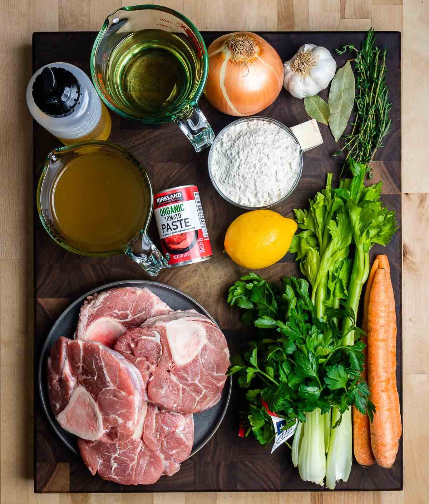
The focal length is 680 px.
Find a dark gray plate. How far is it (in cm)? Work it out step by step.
Location: (68, 330)
Edges: (49, 331), (229, 395)
Size in the image = √((229 − 49)² + (395 − 331)²) = 191 px
True size ≈ 21.7 cm
Distance from the camera = focal length × true size ÷ size in the image = 680 × 21.7 ÷ 191 = 77.3 cm
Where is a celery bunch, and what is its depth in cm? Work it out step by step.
Location: (337, 283)
Edges: (327, 485), (350, 158)
Size in the image = √((350 − 327)² + (485 − 158)²) = 328 px
True size ≈ 37.1 cm
Distance from the camera = focal length × true size ÷ size in the image = 680 × 37.1 ÷ 328 = 76.9 cm
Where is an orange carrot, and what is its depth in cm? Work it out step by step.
Location: (358, 418)
Edges: (361, 464), (376, 259)
Size in the image = √((376 − 361)² + (464 − 259)²) = 206 px
True size ≈ 23.7 cm
Distance from the camera = focal length × true size ÷ size in the image = 680 × 23.7 ÷ 206 = 78.2 cm
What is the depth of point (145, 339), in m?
0.736
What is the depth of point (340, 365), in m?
0.728
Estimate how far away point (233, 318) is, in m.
0.789
